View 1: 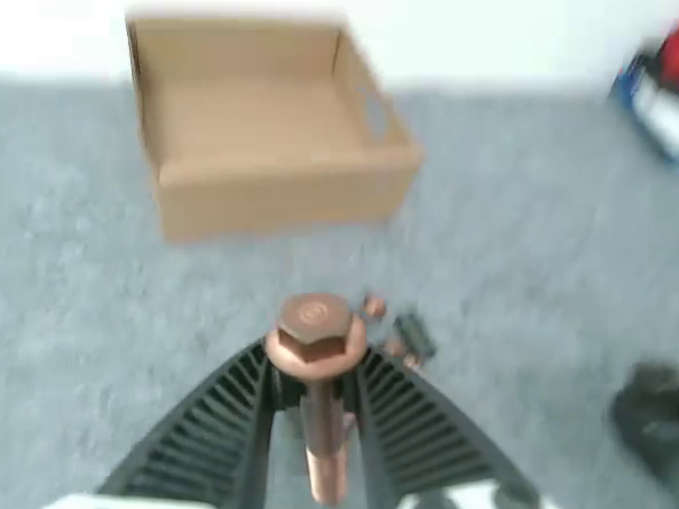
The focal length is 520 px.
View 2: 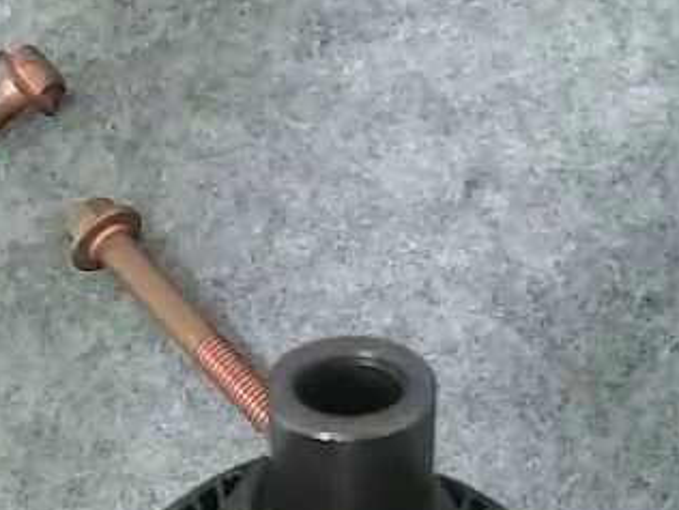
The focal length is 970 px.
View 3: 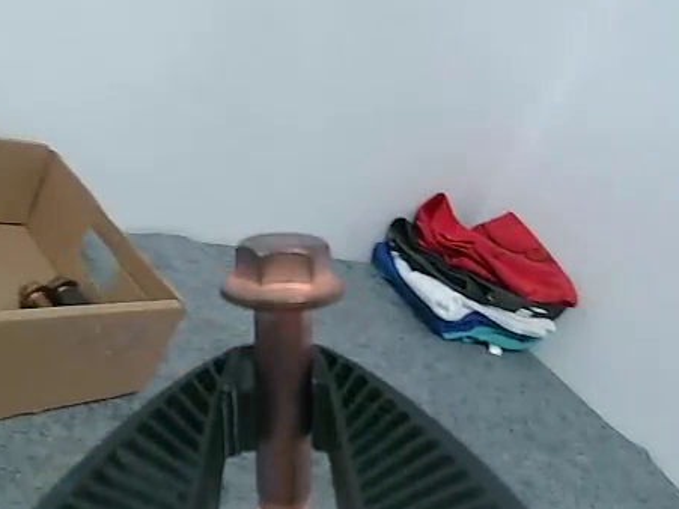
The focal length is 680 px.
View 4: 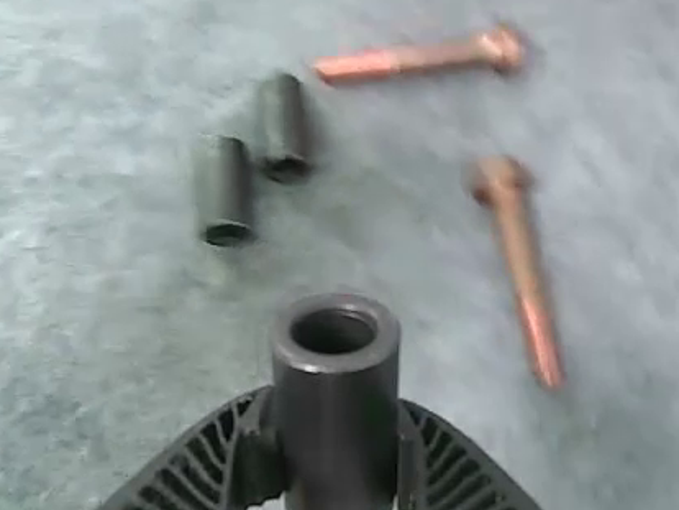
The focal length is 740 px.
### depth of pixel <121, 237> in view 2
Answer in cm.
The image puts pixel <121, 237> in view 2 at a depth of 25.0 centimetres.

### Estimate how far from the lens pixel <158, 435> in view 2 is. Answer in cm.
The distance between the lens and pixel <158, 435> in view 2 is 24.1 centimetres.

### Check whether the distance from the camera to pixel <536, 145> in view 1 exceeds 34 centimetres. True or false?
true

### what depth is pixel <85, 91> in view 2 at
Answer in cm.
Pixel <85, 91> in view 2 sits 28.4 centimetres from the camera.

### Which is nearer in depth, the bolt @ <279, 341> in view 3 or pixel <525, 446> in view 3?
Between the bolt @ <279, 341> in view 3 and pixel <525, 446> in view 3, the one closer to the camera is the bolt @ <279, 341> in view 3.

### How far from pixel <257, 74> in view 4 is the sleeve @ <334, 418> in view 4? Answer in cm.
Taking depth into account, the sleeve @ <334, 418> in view 4 and pixel <257, 74> in view 4 are 20.4 centimetres apart.

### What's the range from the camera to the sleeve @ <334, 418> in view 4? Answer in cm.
Looking through the camera, the sleeve @ <334, 418> in view 4 is about 10.8 centimetres away.

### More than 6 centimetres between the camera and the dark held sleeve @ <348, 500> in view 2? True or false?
true

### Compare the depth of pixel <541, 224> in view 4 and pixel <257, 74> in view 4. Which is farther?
Comparing how far pixel <541, 224> in view 4 and pixel <257, 74> in view 4 are from the camera, the farther is pixel <257, 74> in view 4.

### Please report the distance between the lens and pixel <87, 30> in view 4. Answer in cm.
Along the camera's viewing axis, pixel <87, 30> in view 4 is 30.8 centimetres out.

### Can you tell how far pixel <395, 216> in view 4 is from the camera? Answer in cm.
Judging by eye, pixel <395, 216> in view 4 is 25.5 centimetres from the camera.

